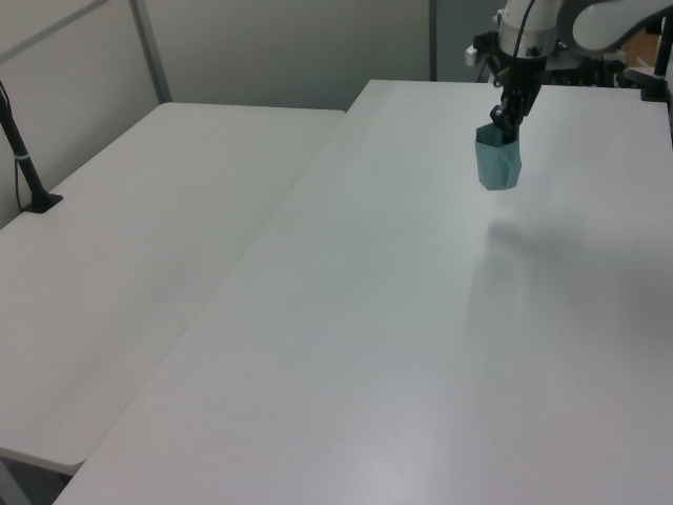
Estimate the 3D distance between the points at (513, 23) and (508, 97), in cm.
13.1
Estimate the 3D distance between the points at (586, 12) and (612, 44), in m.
0.062
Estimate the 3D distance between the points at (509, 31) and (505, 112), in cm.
13.6
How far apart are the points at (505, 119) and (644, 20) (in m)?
0.280
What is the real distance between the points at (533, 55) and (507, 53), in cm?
4.4
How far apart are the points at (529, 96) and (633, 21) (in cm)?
26.0
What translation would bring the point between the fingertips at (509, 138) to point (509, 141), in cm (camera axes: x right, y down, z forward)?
-0.3, 0.7, -0.9
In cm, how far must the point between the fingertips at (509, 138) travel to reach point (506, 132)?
3.0
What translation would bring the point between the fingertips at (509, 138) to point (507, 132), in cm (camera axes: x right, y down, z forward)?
-1.1, -0.6, -2.8
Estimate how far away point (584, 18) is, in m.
0.867
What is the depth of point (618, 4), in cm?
85.0
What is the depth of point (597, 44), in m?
0.884
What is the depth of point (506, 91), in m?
1.079
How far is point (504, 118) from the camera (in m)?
1.091
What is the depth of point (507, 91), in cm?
107.7
